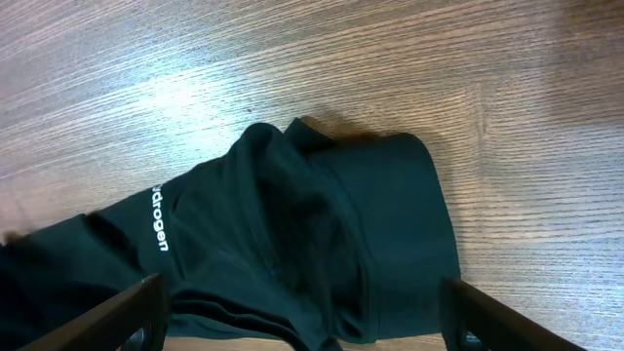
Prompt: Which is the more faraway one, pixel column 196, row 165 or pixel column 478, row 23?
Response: pixel column 196, row 165

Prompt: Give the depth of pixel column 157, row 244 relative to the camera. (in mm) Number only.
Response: 250

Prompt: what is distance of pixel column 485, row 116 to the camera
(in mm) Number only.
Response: 184

